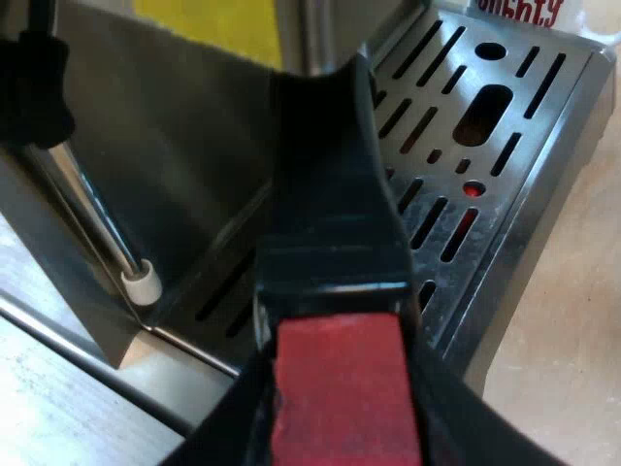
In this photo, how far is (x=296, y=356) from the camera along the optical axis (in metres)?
0.088

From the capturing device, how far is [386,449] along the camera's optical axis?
7.8cm

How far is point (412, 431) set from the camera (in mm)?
80

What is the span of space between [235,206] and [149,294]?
0.069 m

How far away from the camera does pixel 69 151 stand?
0.174 metres

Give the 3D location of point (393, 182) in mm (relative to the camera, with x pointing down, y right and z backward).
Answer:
(-33, 38, -299)

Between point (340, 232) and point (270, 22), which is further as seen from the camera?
point (340, 232)

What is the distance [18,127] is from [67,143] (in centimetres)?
1.8

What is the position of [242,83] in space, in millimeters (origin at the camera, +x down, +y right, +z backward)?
(-70, -32, -252)

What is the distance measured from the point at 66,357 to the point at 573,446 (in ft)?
0.748

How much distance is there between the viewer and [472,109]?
0.335m

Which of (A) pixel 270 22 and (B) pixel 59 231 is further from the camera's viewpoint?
(B) pixel 59 231

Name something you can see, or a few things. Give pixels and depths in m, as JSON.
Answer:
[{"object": "handle", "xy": [330, 214], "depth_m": 0.105}, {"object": "drip tray", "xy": [558, 136], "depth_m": 0.313}]

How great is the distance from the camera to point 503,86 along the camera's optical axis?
1.120ft

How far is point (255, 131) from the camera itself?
0.898ft

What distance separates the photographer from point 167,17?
80 millimetres

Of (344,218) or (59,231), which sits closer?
(344,218)

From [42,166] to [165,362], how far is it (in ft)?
0.329
